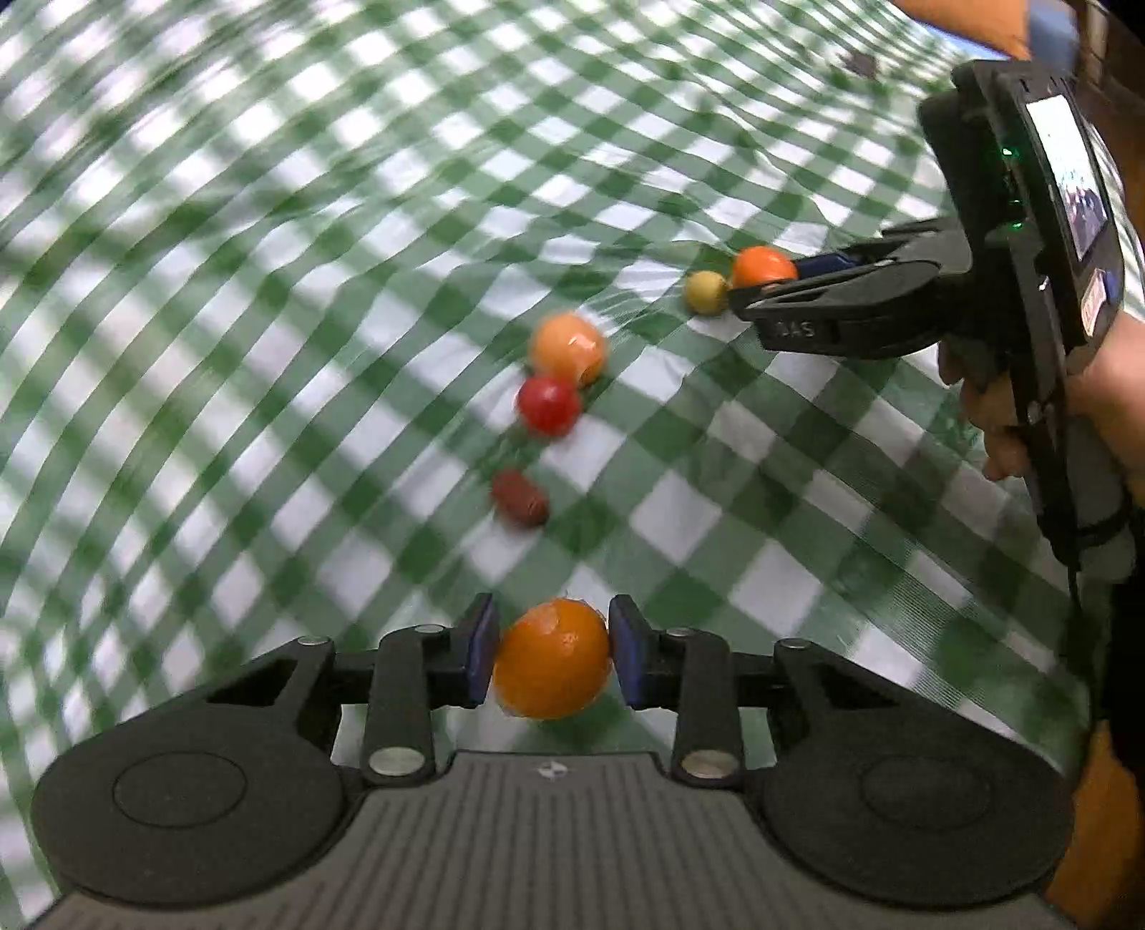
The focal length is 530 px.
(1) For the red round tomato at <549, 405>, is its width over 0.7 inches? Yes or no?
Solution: Yes.
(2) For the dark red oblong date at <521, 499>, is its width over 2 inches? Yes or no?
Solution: No.
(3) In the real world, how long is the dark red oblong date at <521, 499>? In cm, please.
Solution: 3.2 centimeters.
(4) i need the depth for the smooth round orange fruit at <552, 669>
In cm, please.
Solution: 13.0 centimeters.
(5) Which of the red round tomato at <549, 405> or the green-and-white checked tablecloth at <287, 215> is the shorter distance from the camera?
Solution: The red round tomato.
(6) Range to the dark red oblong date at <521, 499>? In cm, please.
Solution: 23.9 centimeters.
